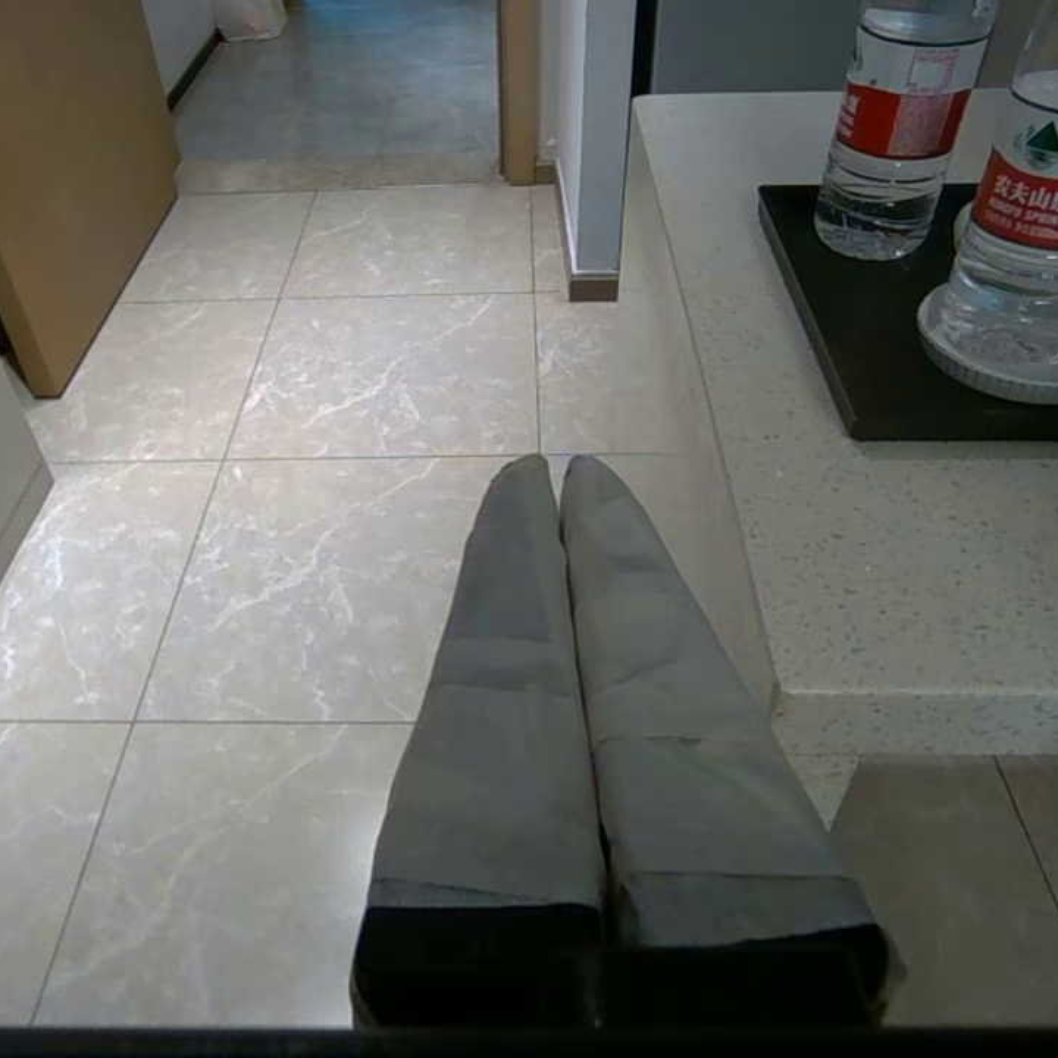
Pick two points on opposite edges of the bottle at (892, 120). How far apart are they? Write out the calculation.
Actual span ≈ 6.0 cm
Endpoints: (841, 109), (954, 135)
Span in the image = √((954 − 841)² + (135 − 109)²) = 116 px
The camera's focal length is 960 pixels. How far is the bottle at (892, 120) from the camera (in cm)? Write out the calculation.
Distance = focal length × actual span / span in the image = 960 × 6.0 / 116 = 49.7 cm
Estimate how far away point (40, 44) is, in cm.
201.2
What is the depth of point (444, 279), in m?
2.431
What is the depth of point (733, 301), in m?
0.544
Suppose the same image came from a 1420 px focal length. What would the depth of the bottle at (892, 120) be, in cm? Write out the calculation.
Distance = focal length × actual span / span in the image = 1420 × 6.0 / 116 = 73.4 cm
